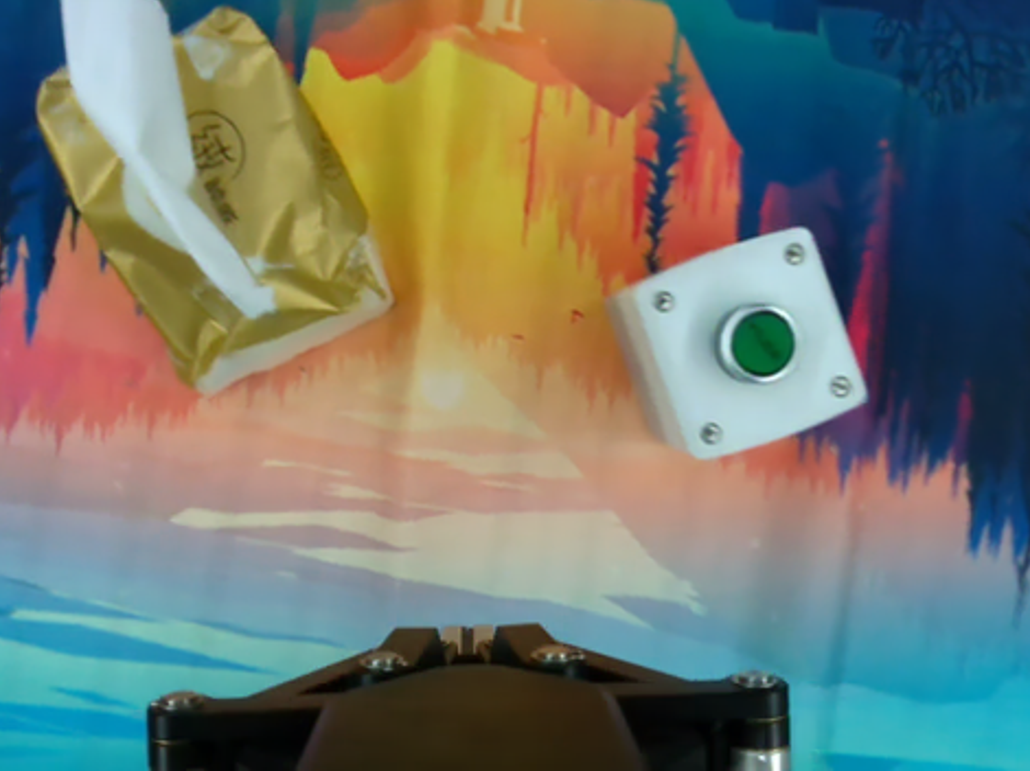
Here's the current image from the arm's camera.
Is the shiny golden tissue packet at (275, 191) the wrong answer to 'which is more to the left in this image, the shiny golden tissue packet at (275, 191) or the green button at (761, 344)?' no
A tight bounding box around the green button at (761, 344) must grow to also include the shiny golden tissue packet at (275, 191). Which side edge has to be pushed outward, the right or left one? left
